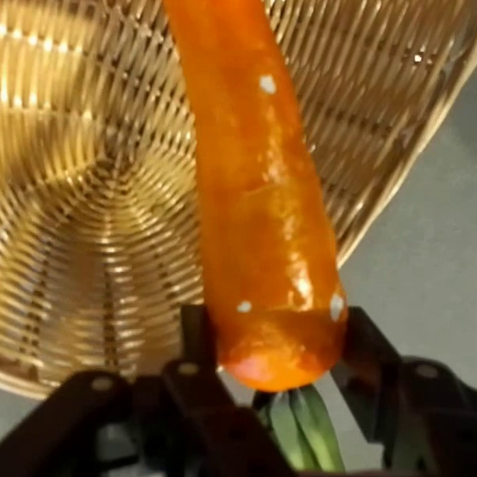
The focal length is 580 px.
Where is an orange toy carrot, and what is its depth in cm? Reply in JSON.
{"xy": [267, 238], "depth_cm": 14.5}
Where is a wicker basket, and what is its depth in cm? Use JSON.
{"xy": [24, 129], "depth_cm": 19.0}
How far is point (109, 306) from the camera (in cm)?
21.0
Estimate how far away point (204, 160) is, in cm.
15.0
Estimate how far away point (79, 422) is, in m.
0.11
